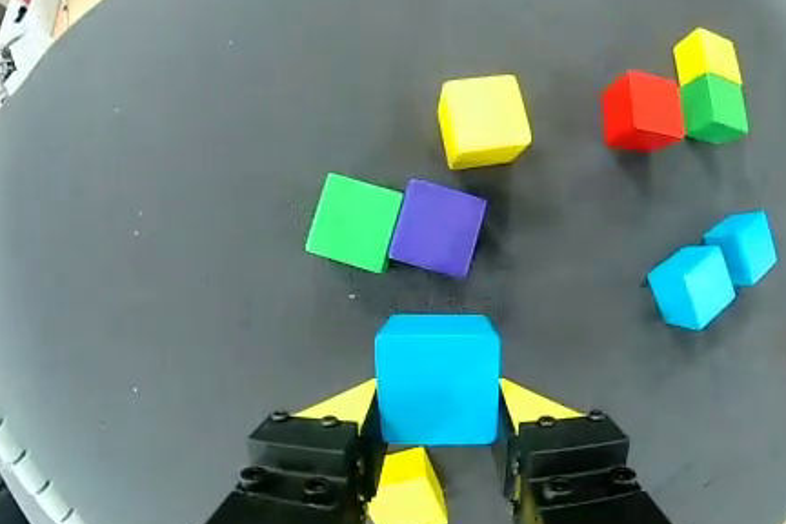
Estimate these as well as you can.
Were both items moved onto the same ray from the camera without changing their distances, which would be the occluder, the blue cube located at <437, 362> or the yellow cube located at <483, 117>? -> The blue cube
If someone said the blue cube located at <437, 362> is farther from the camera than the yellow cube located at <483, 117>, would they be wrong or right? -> Wrong
